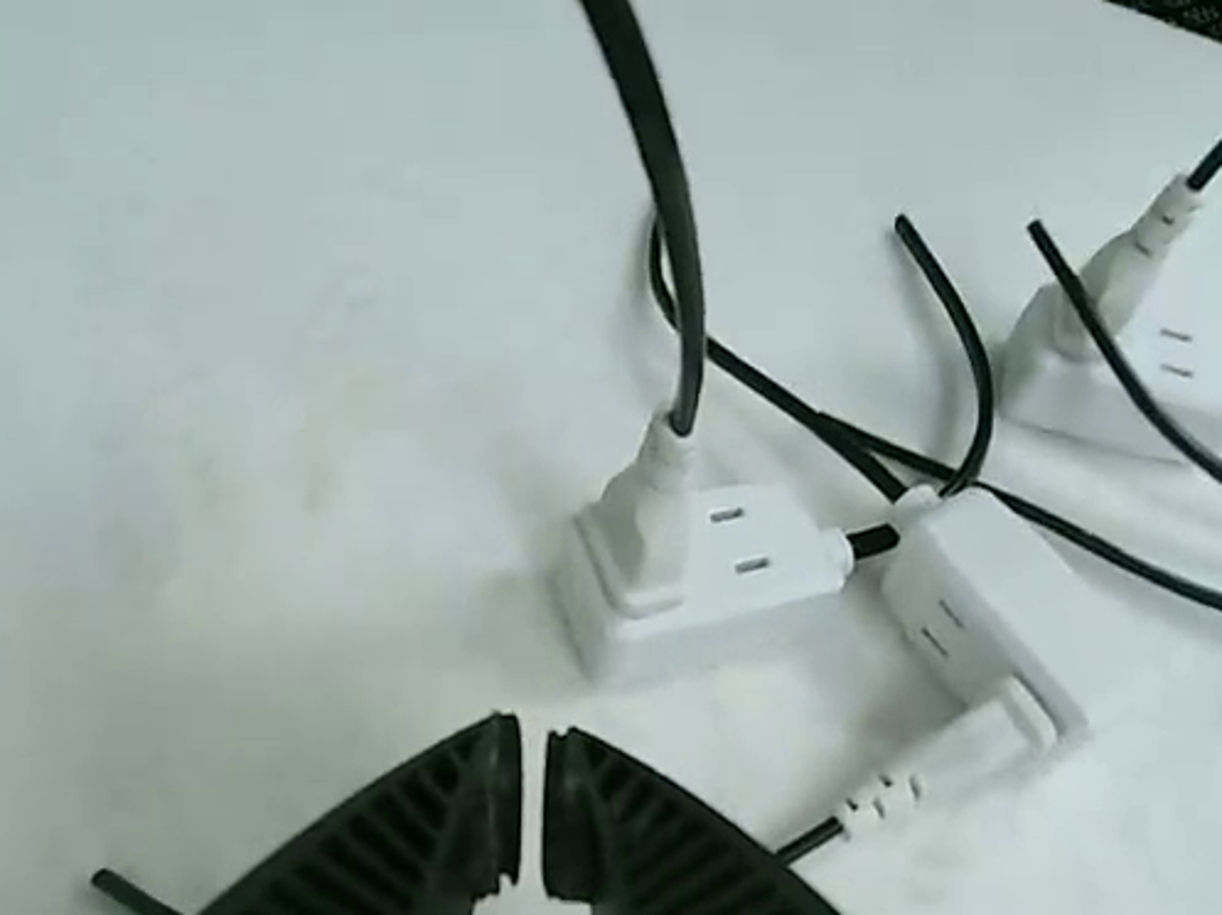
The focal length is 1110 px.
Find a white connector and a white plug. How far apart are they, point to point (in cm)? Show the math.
White connector: at (682, 579), depth ≈ 19.4 cm
White plug: at (1014, 633), depth ≈ 19.3 cm
Difference across the image ≈ 5.8 cm
Depth difference = 19.4 - 19.3 = 0.1 cm
Distance = sqrt(difference across the image^2 + depth difference^2) = sqrt(5.8^2 + 0.1^2) = 5.8 cm
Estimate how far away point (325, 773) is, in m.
0.19
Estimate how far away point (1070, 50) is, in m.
0.35
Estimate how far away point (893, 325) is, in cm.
27.1
